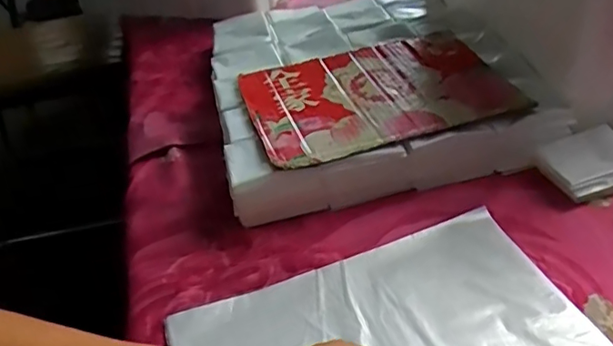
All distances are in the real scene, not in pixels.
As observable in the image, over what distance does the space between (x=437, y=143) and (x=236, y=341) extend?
0.252 meters

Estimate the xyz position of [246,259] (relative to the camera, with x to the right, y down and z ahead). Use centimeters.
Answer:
(-5.5, 7.8, 50.1)

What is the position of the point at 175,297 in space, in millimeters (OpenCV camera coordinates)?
(-114, 108, 476)

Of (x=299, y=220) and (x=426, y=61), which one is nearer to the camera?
(x=299, y=220)

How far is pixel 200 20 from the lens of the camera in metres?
0.773

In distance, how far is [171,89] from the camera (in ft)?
2.421

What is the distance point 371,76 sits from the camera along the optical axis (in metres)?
0.604

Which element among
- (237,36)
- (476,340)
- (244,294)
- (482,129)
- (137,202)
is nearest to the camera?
(476,340)

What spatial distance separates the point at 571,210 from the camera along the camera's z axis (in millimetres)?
509

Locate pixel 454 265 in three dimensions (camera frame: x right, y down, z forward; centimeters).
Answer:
(12.3, 7.7, 45.8)

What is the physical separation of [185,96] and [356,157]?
0.307 meters

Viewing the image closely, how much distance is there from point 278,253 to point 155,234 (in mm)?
130

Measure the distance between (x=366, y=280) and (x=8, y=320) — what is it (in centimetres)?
26.9

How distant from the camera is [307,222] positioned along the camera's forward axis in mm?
519

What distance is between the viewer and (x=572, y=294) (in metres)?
0.441

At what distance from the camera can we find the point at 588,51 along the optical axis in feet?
1.683

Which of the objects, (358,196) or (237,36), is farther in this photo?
(237,36)

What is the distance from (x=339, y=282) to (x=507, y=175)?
8.66 inches

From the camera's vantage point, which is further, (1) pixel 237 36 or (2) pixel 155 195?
(1) pixel 237 36

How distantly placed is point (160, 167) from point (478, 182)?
344 mm

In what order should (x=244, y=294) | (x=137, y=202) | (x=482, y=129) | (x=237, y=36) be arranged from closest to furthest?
(x=244, y=294) < (x=482, y=129) < (x=137, y=202) < (x=237, y=36)

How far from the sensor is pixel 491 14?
0.667 meters

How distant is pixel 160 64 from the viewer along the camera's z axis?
78.8 centimetres
